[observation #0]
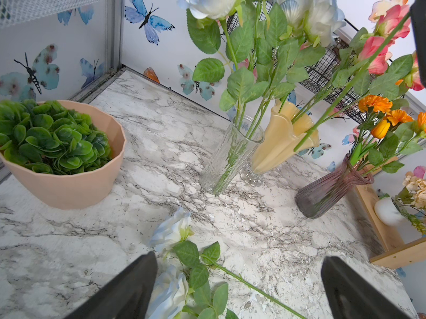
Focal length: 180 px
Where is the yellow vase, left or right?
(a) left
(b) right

b

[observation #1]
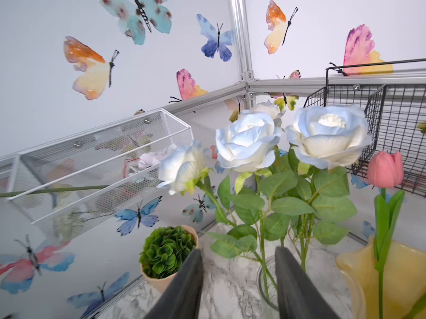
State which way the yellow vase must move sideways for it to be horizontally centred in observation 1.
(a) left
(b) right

a

